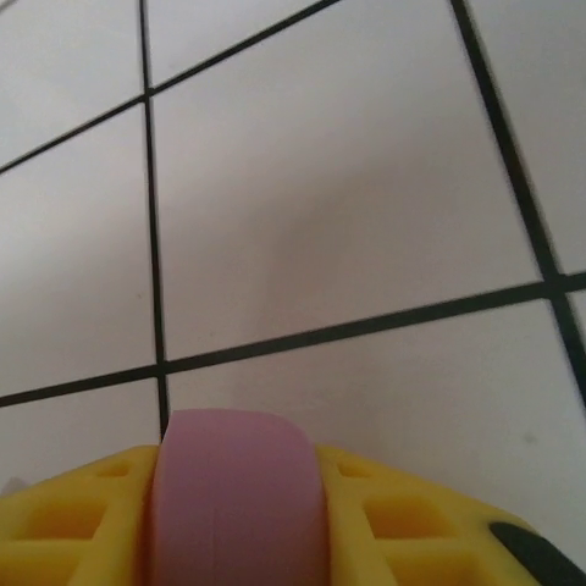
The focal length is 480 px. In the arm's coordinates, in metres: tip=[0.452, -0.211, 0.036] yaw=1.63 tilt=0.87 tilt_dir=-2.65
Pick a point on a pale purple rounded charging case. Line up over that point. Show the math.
Pale purple rounded charging case: pixel (230, 490)
Where the gripper would land: (231, 471)
Error right in the image ≈ 0.010 m
Error up in the image ≈ -0.002 m
Image right, in the arm's axes = (cos(yaw), sin(yaw)) = (cos(1.63), sin(1.63)) = (-0.059, 0.998)
Image up, in the arm's axes = (-sin(yaw), cos(yaw)) = (-0.998, -0.059)
Move = error right × image right + error up × image up = 0.010 × (-0.059, 0.998) + (-0.002) × (-0.998, -0.059) = (0.001, 0.010) m
Target = tip + move = (0.452, -0.211) + (0.001, 0.010) = (0.453, -0.201) m
Distance to move = √(0.001² + 0.010²) = 0.010 m
Lined up to begin with (within 0.02 m)? 0.010 < 0.02, so yes
